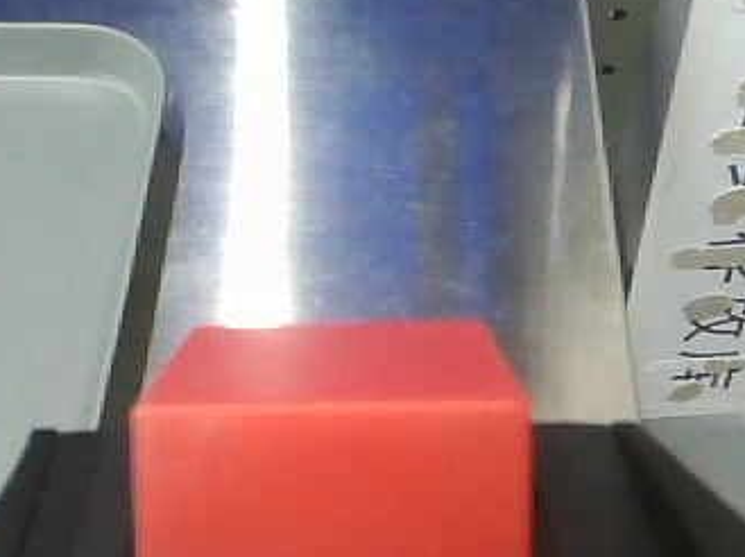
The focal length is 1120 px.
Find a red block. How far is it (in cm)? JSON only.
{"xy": [329, 474], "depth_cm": 9.2}
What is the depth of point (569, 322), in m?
0.313
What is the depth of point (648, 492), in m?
0.100
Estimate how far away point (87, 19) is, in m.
0.403
